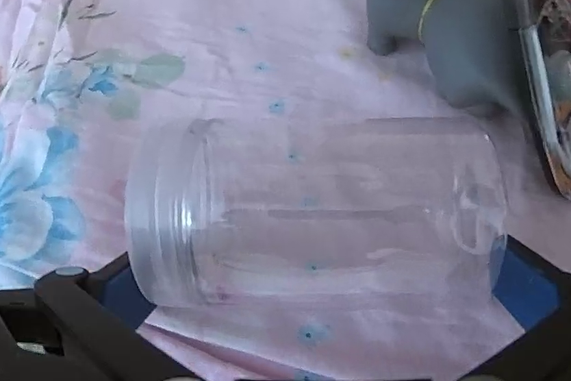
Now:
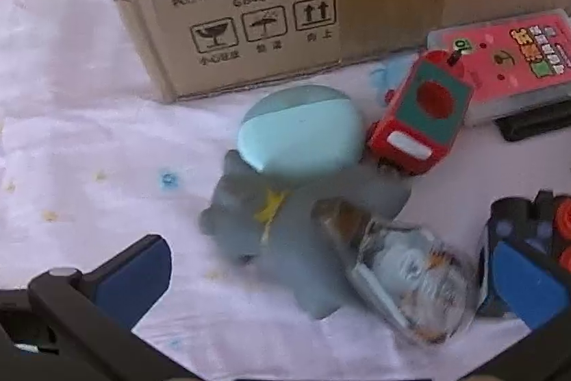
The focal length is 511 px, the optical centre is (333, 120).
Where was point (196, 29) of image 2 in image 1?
out of view
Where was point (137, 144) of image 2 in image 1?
out of view
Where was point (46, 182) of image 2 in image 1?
out of view
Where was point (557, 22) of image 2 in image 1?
out of view
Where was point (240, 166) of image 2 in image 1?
out of view
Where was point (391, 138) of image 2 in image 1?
out of view
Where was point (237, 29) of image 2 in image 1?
out of view
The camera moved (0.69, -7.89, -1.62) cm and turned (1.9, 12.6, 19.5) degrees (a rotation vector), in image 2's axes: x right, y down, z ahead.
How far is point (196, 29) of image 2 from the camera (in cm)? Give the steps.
Match in image 1: out of view, so can't triangulate
Depth by eye ≈ 22.4 cm
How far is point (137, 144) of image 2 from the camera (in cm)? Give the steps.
Match in image 1: out of view, so can't triangulate
Depth by eye ≈ 24.8 cm
